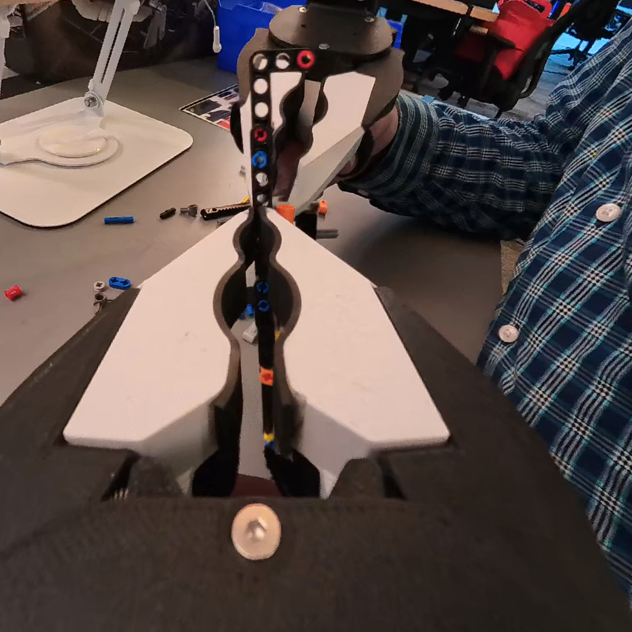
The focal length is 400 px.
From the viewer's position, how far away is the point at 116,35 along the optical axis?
13.22 inches

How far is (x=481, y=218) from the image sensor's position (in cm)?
41.6

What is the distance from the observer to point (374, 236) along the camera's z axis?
40.0 centimetres

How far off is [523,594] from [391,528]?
0.01 meters

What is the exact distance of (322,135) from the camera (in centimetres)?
18.1

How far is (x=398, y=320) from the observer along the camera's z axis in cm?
9.1

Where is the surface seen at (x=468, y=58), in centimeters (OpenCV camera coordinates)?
(70.3, -122.9, 183.0)

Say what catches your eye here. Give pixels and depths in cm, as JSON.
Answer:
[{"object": "red bush", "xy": [13, 292], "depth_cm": 23.7}, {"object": "long black L-shaped beam", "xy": [261, 107], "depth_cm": 12.2}, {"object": "white book stand", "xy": [50, 169], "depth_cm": 32.4}]

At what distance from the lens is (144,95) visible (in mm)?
476

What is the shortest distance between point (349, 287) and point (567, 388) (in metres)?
0.17

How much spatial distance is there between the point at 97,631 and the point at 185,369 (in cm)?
3.8

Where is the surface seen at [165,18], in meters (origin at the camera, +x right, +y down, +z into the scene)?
(-0.225, -0.448, 0.509)

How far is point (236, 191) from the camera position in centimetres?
38.7

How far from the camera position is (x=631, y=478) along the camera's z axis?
0.657 feet
